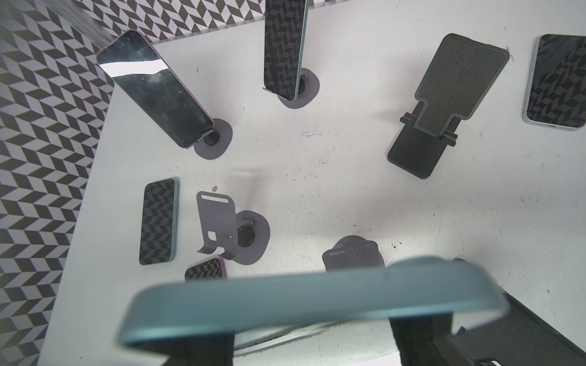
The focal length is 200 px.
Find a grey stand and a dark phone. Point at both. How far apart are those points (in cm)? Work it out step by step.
Grey stand: pixel (235, 227), depth ≈ 28.2 cm
Dark phone: pixel (285, 18), depth ≈ 29.3 cm
Gap in the image plane ≈ 28.7 cm
Depth gap = 29.3 - 28.2 = 1.1 cm
Total distance = √(gap in the image plane² + depth gap²) = √(28.7² + 1.1²) = 28.7 cm
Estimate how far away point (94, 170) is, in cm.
46.8
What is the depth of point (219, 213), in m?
0.28
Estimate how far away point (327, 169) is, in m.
0.36
